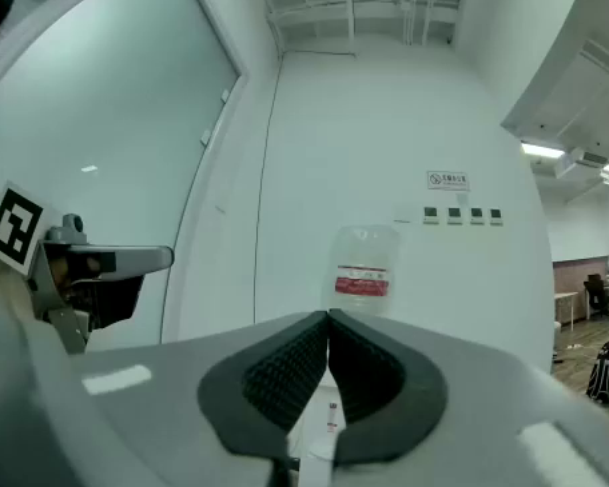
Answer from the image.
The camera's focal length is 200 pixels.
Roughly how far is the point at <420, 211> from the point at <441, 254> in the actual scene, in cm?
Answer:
25.1 cm
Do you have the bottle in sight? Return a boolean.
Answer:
true
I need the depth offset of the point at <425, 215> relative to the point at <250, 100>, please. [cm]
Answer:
-29.4 cm
